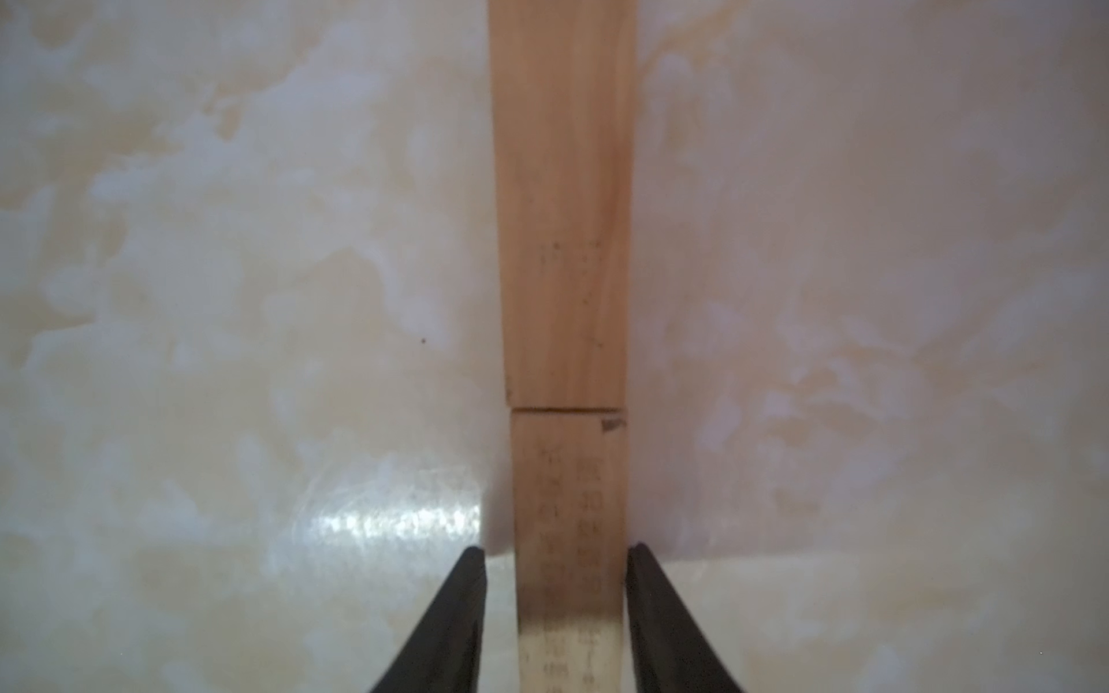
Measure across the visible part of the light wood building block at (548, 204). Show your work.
Physical size ≈ 2.3 cm
Opposite edges: (497, 204), (629, 204)
Apparent size = 629 − 497 = 132 px
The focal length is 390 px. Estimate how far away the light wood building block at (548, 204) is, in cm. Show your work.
Depth = focal length × physical size ÷ apparent size = 390 × 2.3 ÷ 132 = 6.8 cm
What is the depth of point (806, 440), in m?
0.091
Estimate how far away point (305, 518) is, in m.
0.102
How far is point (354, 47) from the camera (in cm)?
7.7
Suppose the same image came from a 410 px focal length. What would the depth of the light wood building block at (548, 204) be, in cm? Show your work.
Depth = focal length × physical size ÷ apparent size = 410 × 2.3 ÷ 132 = 7.1 cm
